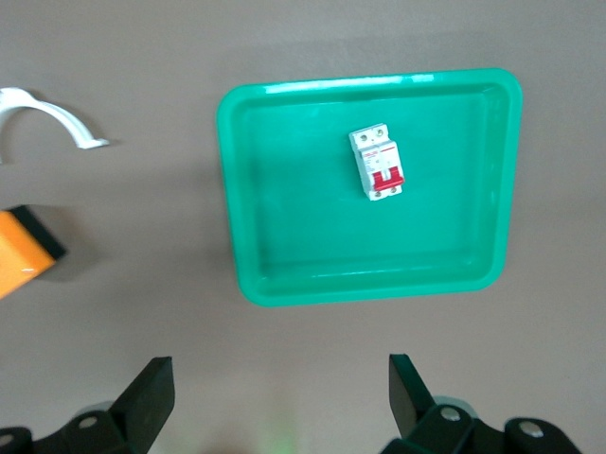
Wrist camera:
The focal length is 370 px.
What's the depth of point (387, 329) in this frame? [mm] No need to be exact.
515

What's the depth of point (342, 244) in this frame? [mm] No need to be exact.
470

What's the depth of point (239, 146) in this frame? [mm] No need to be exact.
413

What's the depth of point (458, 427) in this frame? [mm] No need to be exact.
98

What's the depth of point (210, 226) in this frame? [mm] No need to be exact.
458

